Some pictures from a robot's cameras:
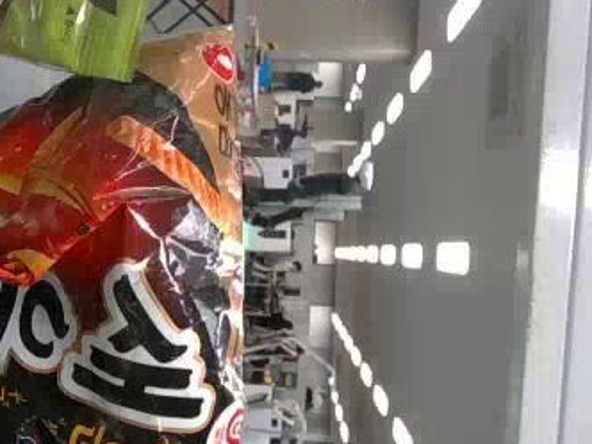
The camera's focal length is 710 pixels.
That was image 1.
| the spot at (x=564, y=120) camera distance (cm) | 27.0 |
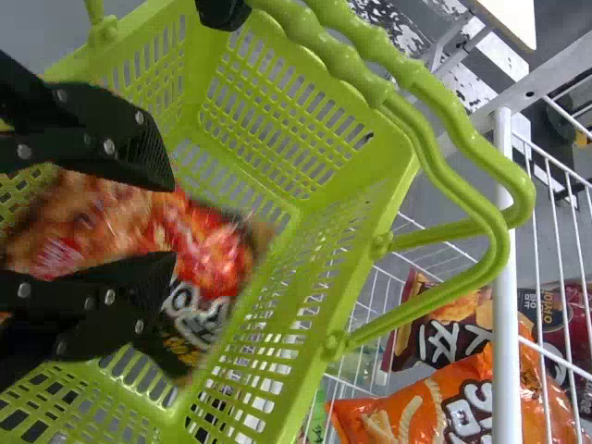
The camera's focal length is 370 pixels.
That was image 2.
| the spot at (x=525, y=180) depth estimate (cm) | 14.8 |
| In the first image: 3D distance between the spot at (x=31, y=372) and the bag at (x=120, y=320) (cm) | 3.4 |
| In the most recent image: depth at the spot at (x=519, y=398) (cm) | 16.7 |
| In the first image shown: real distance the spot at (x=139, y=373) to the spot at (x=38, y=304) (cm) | 3.5 |
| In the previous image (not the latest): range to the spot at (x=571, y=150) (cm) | 27.0 |
